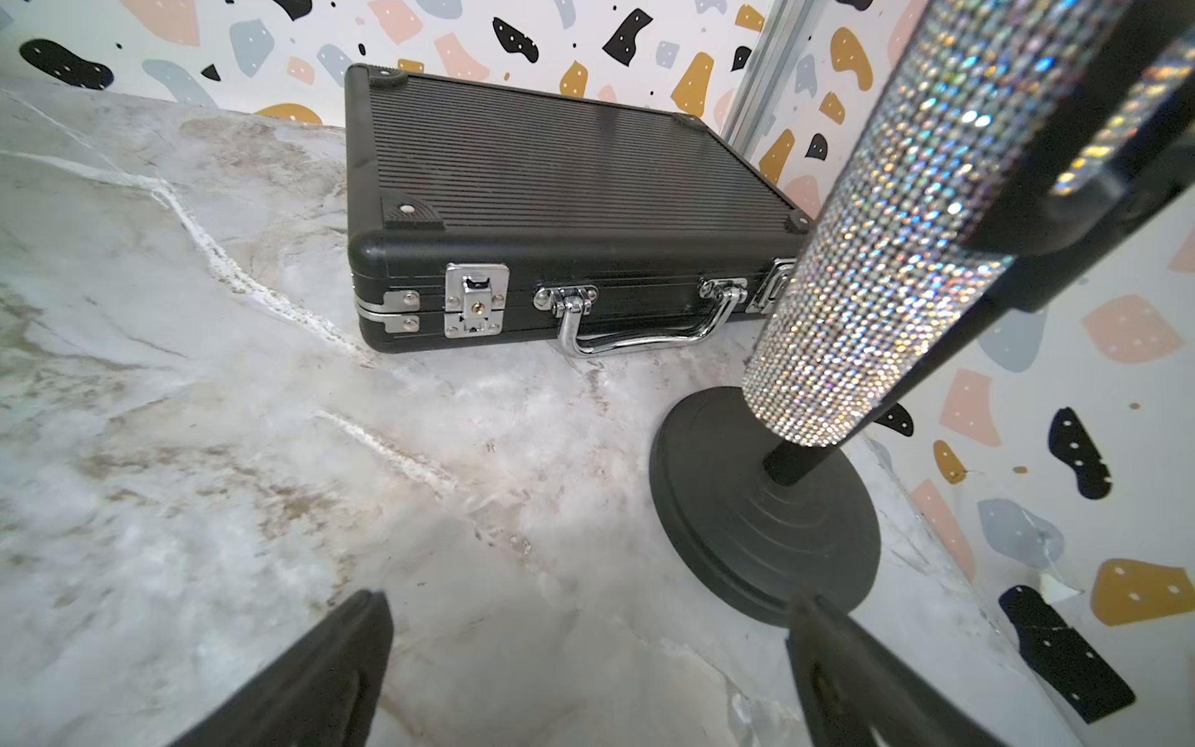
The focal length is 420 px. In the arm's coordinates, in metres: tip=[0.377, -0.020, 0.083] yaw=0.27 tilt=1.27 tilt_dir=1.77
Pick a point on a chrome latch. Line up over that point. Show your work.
Chrome latch: pixel (475, 284)
Going straight down, the gripper lands at: (548, 682)
Gap right in the image ≈ -0.051 m
Gap up in the image ≈ 0.129 m
Image right, in the arm's axes = (cos(yaw), sin(yaw)) = (cos(0.27), sin(0.27)) = (0.964, 0.267)
Image up, in the arm's axes = (-sin(yaw), cos(yaw)) = (-0.267, 0.964)
Move = gap right · image right + gap up · image up = -0.051 · (0.964, 0.267) + 0.129 · (-0.267, 0.964) = (-0.084, 0.111) m
Goal = tip + move = (0.377, -0.020) + (-0.084, 0.111) = (0.293, 0.091) m
Length of the move = √((-0.084)² + 0.111²) = 0.139 m
Lined up before moving (within 0.02 m)? 0.139 ≥ 0.02, so no
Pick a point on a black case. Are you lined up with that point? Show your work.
Black case: pixel (604, 195)
Going straight down, the gripper lands at: (548, 682)
Gap right in the image ≈ 0.007 m
Gap up in the image ≈ 0.208 m
Image right, in the arm's axes = (cos(yaw), sin(yaw)) = (cos(0.27), sin(0.27)) = (0.964, 0.267)
Image up, in the arm's axes = (-sin(yaw), cos(yaw)) = (-0.267, 0.964)
Move = gap right · image right + gap up · image up = 0.007 · (0.964, 0.267) + 0.208 · (-0.267, 0.964) = (-0.049, 0.202) m
Goal = tip + move = (0.377, -0.020) + (-0.049, 0.202) = (0.328, 0.182) m
Length of the move = √((-0.049)² + 0.202²) = 0.208 m
Lined up (within 0.02 m)? 0.208 ≥ 0.02, so no
